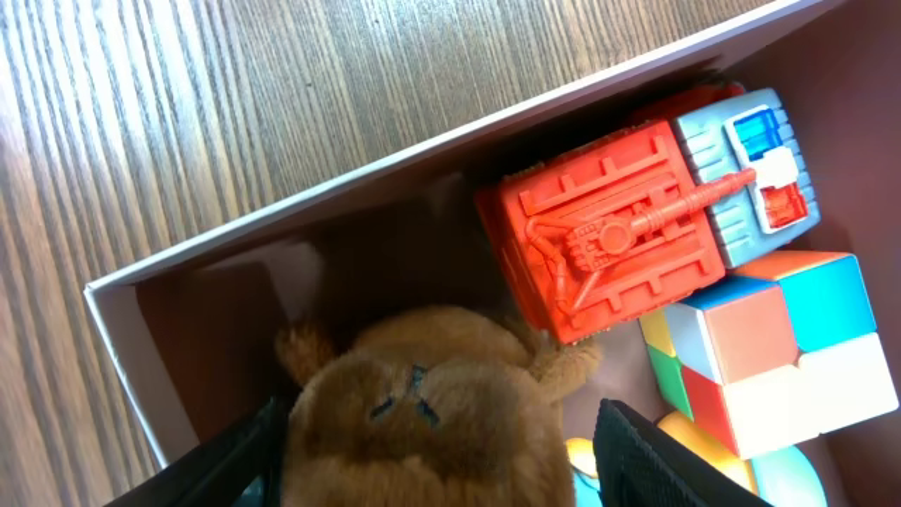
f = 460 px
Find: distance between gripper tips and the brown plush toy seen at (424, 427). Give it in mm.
13 mm
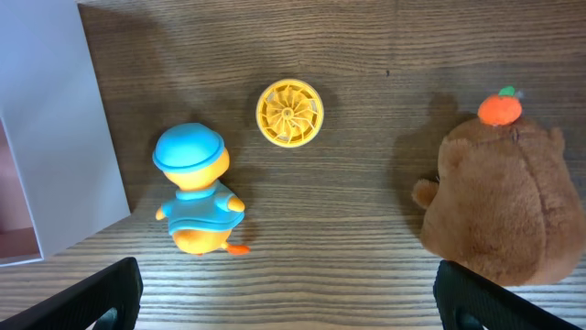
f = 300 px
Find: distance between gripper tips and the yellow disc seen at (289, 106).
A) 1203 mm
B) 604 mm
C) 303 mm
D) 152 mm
D)
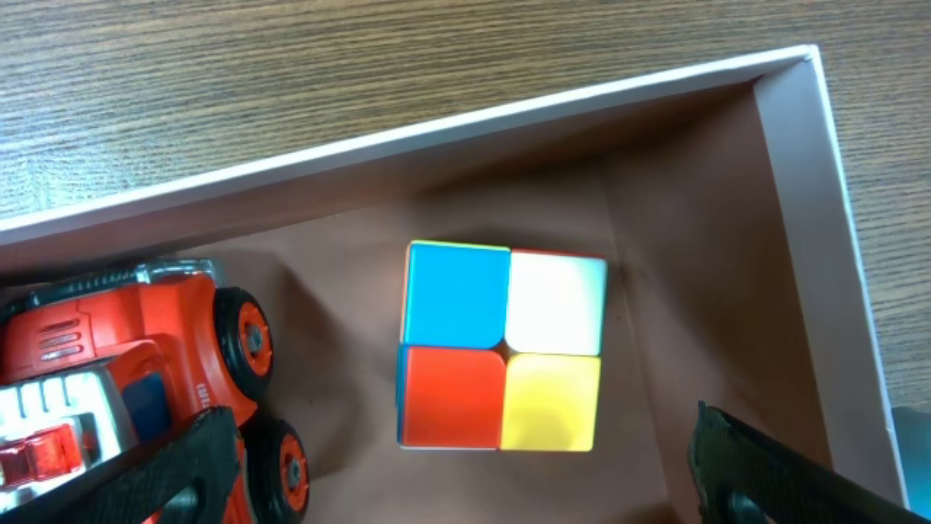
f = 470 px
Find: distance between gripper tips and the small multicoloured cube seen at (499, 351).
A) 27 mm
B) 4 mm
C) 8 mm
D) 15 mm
A)
